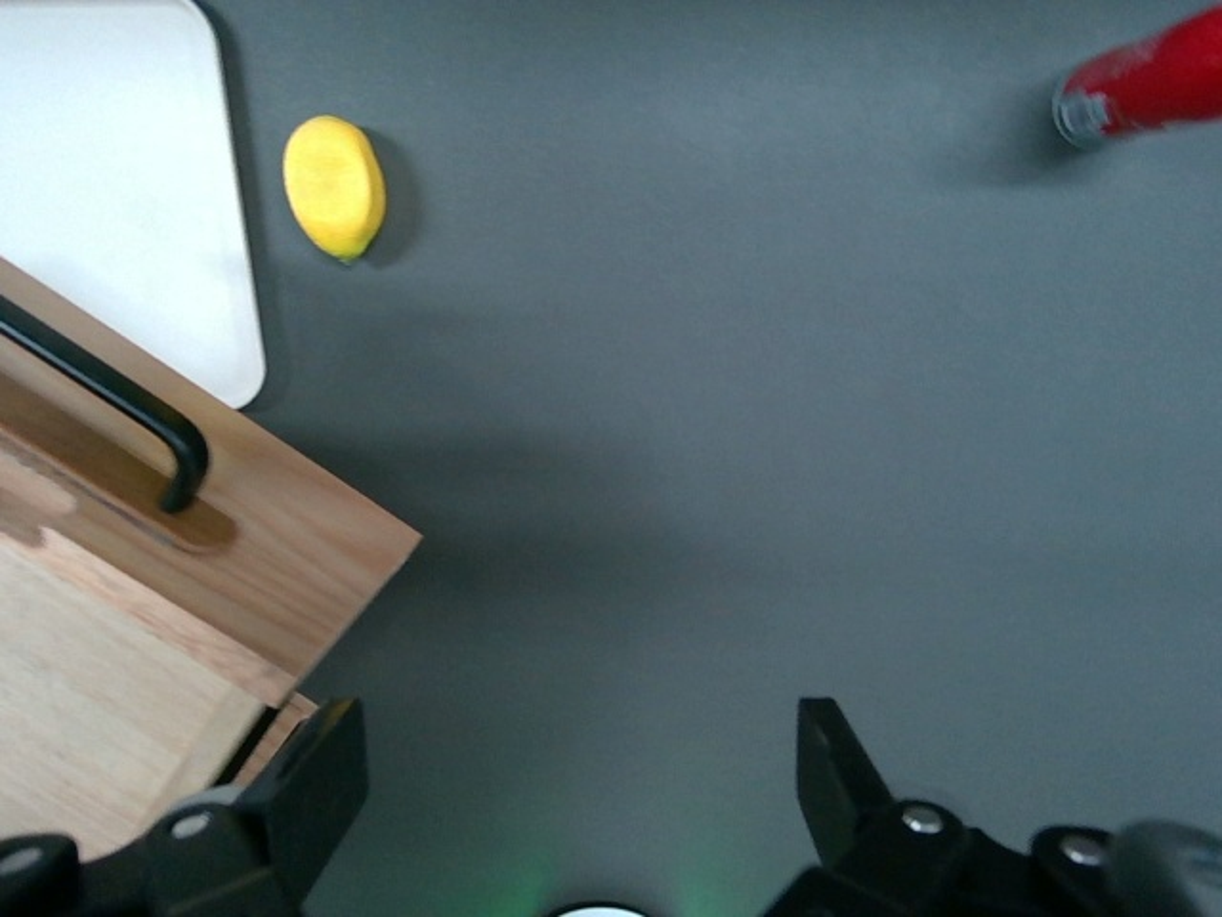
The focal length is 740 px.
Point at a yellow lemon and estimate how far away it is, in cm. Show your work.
Pixel: (335, 188)
Endpoints: (291, 205), (380, 170)
Span in the image = sqrt((380 - 291)^2 + (205 - 170)^2) = 96 px
True span ≈ 5.9 cm
Depth = focal length * true span / span in the image = 740 * 5.9 / 96 = 45.5 cm
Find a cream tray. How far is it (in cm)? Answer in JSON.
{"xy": [117, 172], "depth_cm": 48.5}
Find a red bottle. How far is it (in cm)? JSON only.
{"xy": [1148, 85], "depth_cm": 37.5}
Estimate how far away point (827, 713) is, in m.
0.13
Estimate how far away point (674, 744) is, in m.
0.60
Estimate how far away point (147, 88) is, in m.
0.47
